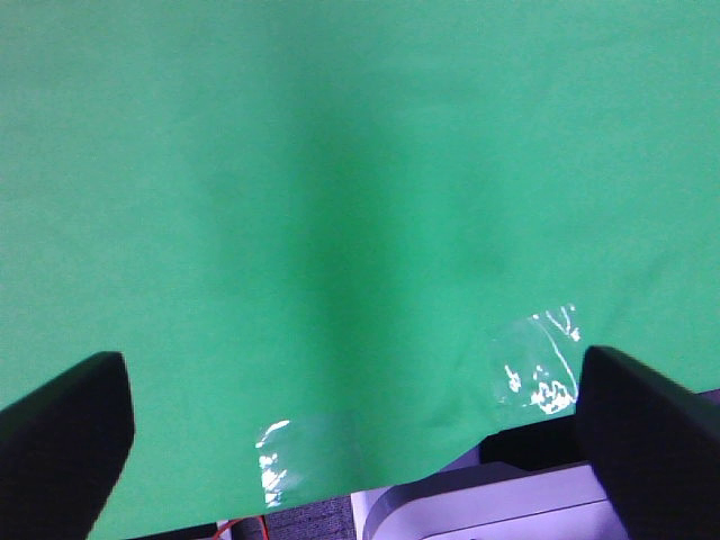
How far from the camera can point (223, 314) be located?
0.337m

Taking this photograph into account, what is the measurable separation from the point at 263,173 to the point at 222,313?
0.289 feet

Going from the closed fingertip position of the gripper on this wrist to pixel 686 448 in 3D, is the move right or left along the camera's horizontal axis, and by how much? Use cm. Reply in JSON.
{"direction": "right", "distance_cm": 5.1}

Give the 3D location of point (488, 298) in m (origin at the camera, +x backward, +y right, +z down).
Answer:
(-0.353, 0.083, 0.034)

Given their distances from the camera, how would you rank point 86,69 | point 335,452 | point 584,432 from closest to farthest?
1. point 584,432
2. point 86,69
3. point 335,452

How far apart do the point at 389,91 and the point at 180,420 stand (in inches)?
9.28

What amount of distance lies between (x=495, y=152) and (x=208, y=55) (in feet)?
0.590

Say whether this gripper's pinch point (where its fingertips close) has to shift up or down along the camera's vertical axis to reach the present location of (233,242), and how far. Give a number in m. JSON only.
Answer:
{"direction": "up", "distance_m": 0.034}

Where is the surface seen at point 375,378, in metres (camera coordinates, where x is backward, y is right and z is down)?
(-0.350, 0.011, 0.084)

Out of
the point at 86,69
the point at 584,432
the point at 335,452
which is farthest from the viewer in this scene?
the point at 335,452

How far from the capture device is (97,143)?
0.318m

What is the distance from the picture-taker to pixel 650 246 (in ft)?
1.186

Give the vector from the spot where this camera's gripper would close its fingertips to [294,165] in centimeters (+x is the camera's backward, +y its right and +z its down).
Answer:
(-21.1, -3.8, -7.9)

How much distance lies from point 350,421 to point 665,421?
27.7 centimetres

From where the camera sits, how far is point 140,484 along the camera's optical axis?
34.1 cm

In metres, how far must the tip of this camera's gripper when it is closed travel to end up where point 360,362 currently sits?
0.232

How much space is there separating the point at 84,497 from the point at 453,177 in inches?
11.01

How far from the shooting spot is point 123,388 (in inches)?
4.55

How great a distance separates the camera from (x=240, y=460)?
0.346 metres

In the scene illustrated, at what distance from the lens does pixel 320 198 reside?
336 millimetres

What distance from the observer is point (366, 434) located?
0.353 meters

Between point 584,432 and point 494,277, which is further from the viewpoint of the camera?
point 494,277

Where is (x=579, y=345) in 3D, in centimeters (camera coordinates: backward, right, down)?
(-36.2, 14.4, 6.5)

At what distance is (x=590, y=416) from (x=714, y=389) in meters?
0.327

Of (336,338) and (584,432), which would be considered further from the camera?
(336,338)

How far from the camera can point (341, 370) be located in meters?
0.348

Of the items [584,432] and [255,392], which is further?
[255,392]
